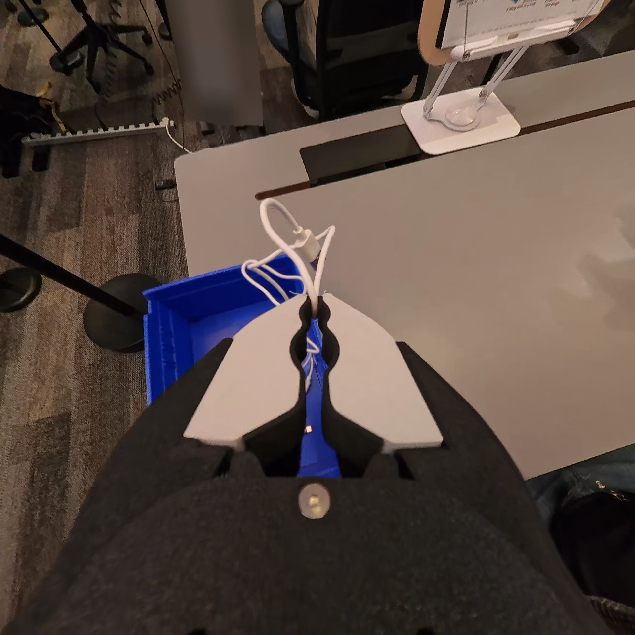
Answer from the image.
the spot at pixel (135, 115) range from camera: 178 cm
viewer distance to the spot at pixel (256, 379): 8 cm
camera range to the spot at pixel (382, 33): 96 cm
Euclidean the spot at pixel (512, 35)–the spot at pixel (528, 209): 28 cm
spatial distance the spot at pixel (48, 273) to the spot at pixel (256, 379): 119 cm
the spot at pixel (484, 389) depth: 40 cm
farther from lens, the spot at pixel (528, 209) or the spot at pixel (48, 273): The spot at pixel (48, 273)
measured depth of the spot at pixel (512, 35): 43 cm
